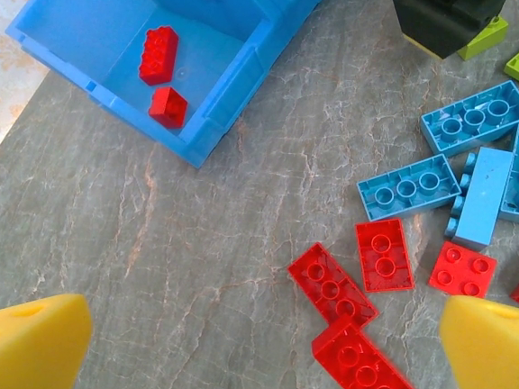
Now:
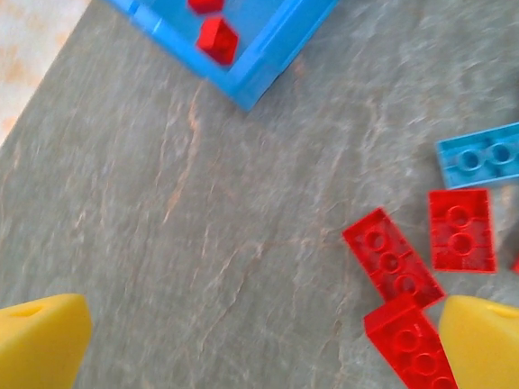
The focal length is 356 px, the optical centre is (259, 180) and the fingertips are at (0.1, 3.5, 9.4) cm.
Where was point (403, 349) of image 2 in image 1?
[346, 365]
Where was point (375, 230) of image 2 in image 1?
[316, 263]
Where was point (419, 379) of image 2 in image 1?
out of view
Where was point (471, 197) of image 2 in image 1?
[389, 226]
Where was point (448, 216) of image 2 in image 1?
[372, 244]
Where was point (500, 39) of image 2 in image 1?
[397, 97]
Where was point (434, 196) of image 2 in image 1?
[360, 228]
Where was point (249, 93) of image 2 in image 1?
[199, 151]
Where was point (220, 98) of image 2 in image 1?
[173, 158]
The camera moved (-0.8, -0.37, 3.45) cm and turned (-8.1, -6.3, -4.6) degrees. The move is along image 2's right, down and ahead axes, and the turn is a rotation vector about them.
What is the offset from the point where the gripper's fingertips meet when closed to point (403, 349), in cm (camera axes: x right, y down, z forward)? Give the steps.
Same point in image 1: (346, 365)
Lens distortion: small
Corrected for the turn = (346, 365) rotated by (8.1, 6.3, 4.6) degrees = (369, 317)
Shift in x = 369 - 403 = -34 px
Pixels from centre = 369 - 259 = 110 px
Depth = (focal length * move right - pixels from centre * move ahead) / shift = (356 * (-0.8) - 110 * 3.45) / (-34) = (-284.8 - 379.5) / (-34) = -664.3 / (-34) = 19.5 cm
Right of the camera ≈ 8.0 cm
Down from the camera ≈ 9.5 cm
Offset = (right, down, depth) - fingertips = (8.0, 9.5, 19.5) - (0.1, 3.5, 9.4) = (7.9, 6.0, 10.1) cm
Would closing now pinch that exact spot? no
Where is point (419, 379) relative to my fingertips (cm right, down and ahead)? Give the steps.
Same point in image 1: out of view, so can't triangulate
Estimated depth ≈ 19.0 cm
Right of the camera ≈ 8.7 cm
Down from the camera ≈ 10.8 cm
Offset = (right, down, depth) - fingertips = (8.7, 10.8, 19.0) - (0.1, 3.5, 9.4) = (8.6, 7.3, 9.6) cm
Would closing now pinch that exact spot? no
